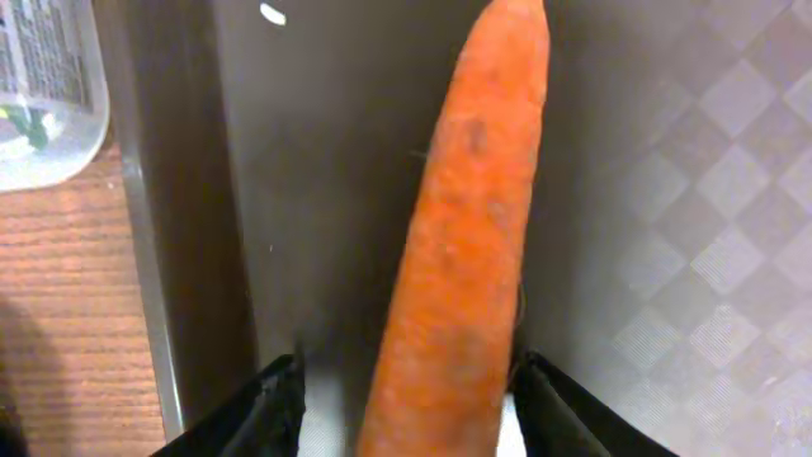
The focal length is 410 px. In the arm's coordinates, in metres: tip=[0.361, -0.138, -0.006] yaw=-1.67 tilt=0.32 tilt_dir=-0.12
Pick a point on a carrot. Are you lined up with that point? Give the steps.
Carrot: pixel (444, 359)
Spot straight below the gripper: (405, 374)
Offset right in the image ~ 0.008 m
Offset up in the image ~ 0.015 m
Image right, in the arm's axes = (cos(yaw), sin(yaw)) = (cos(-1.67), sin(-1.67)) = (-0.099, -0.995)
Image up, in the arm's axes = (-sin(yaw), cos(yaw)) = (0.995, -0.099)
Move = offset right * image right + offset up * image up = 0.008 * (-0.099, -0.995) + 0.015 * (0.995, -0.099) = (0.014, -0.009) m
Goal = tip + move = (0.361, -0.138) + (0.014, -0.009) = (0.375, -0.147) m
Distance to move = sqrt(0.014**2 + (-0.009)**2) = 0.017 m
Lined up (within 0.02 m)? 0.017 < 0.02, so yes
